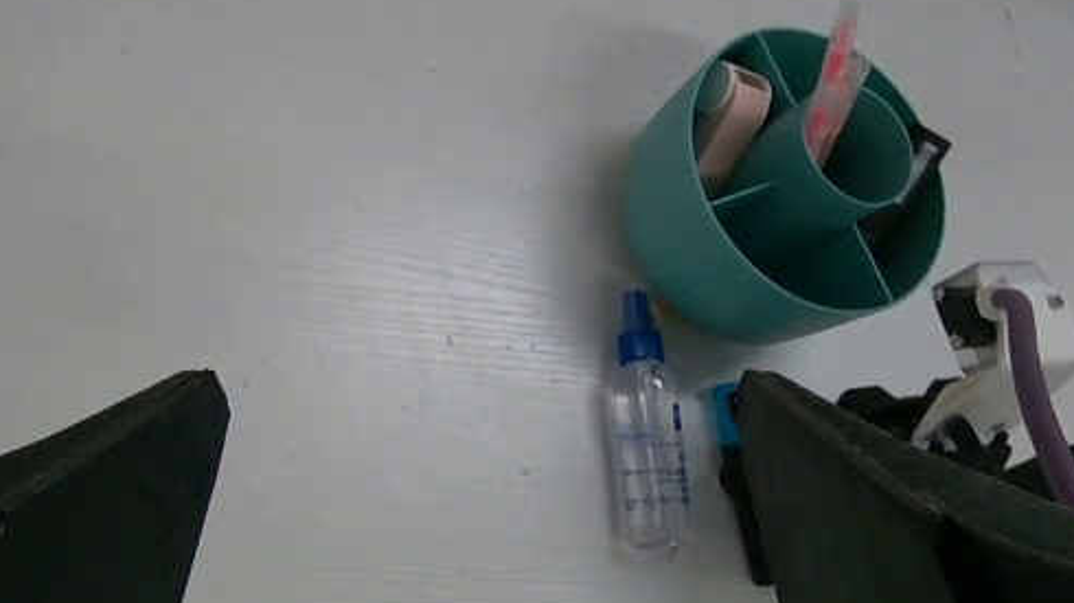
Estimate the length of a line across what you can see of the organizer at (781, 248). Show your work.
Physical span ≈ 14.0 cm
Edge pixels: (630, 241), (909, 136)
Apparent span = sqrt((909 - 630)^2 + (241 - 136)^2) = 298 px
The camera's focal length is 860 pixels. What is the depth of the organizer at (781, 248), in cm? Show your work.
Distance = focal length * physical span / apparent span = 860 * 14.0 / 298 = 40.4 cm
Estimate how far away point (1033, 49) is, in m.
0.636
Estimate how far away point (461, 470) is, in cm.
40.7
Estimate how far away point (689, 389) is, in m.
0.461
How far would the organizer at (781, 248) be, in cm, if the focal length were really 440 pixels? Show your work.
Distance = focal length * physical span / apparent span = 440 * 14.0 / 298 = 20.7 cm
